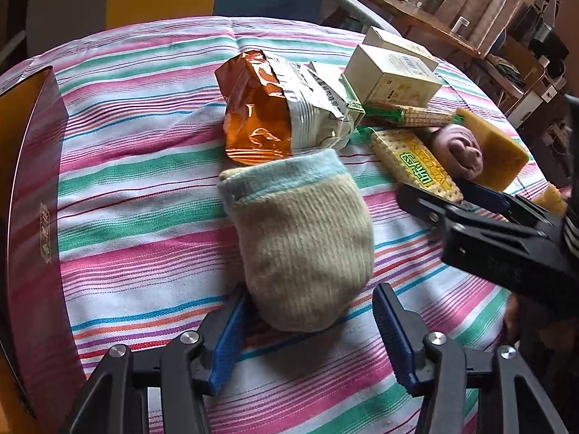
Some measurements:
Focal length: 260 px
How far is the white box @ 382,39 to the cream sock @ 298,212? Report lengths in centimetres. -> Just about 28.4 cm.
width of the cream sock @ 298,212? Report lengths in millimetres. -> Close to 57 mm.
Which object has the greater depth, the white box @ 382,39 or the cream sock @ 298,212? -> The farther one is the white box.
